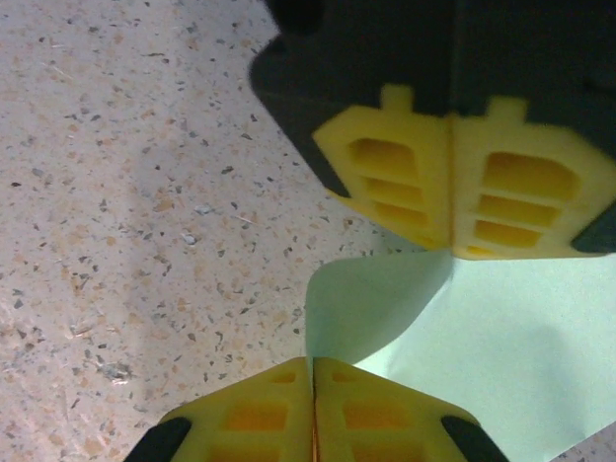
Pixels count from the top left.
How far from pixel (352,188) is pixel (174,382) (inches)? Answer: 3.7 in.
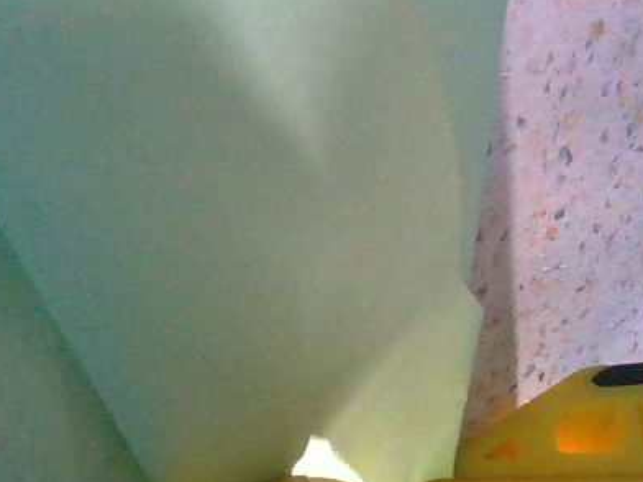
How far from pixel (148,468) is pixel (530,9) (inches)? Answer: 3.1 in.
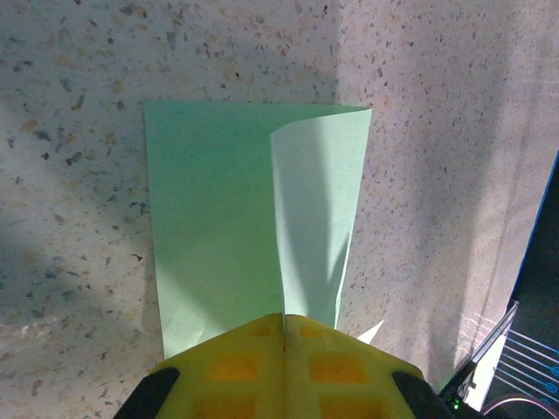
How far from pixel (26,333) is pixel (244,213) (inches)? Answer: 2.8 in.
